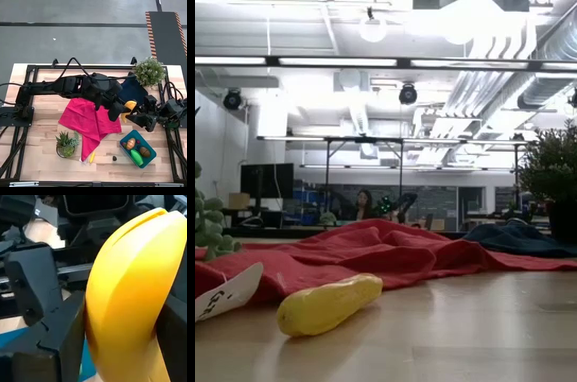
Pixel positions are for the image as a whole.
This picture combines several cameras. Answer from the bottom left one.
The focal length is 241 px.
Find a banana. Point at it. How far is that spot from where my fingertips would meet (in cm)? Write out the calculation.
Where the fingertips would meet: pixel (123, 303), depth ≈ 11.0 cm
Banana: pixel (133, 289), depth ≈ 8.4 cm
Ahead = object depth − fingertip depth = 8.4 − 11.0 = -2.6 cm
Right of the fingertips ≈ 0.1 cm
Down from the fingertips ≈ -0.9 cm
Distance = √(ahead² + right² + down²) = √((-2.6)² + 0.1² + (-0.9)²) = 2.8 cm
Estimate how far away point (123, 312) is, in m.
0.086
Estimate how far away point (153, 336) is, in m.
0.094
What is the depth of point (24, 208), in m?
0.458
